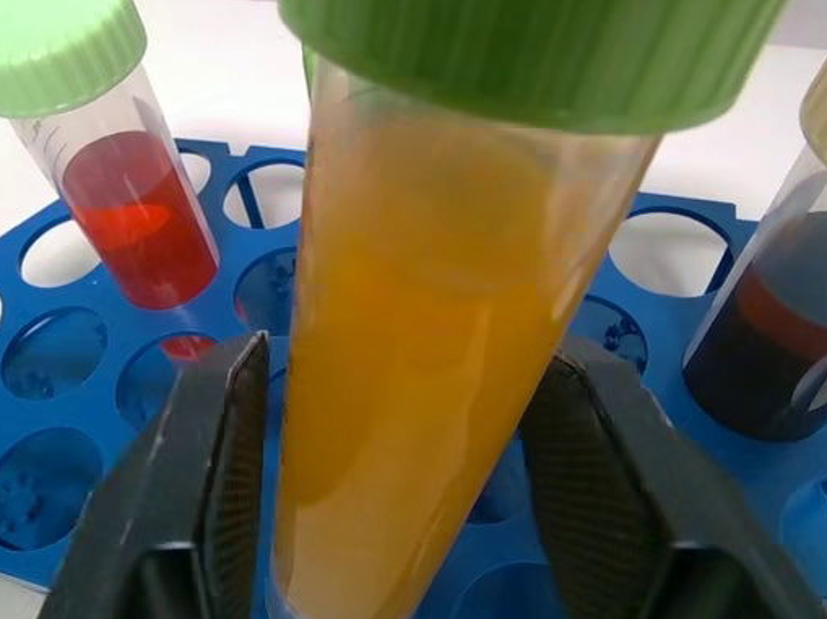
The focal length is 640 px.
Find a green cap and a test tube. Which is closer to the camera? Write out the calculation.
Green cap: at (618, 26), depth ≈ 4.8 cm
Test tube: at (44, 43), depth ≈ 10.9 cm
Comparison: 4.8 < 10.9
Closer: green cap
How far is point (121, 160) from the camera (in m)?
0.13
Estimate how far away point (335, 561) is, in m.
0.09
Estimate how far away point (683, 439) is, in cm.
6.5
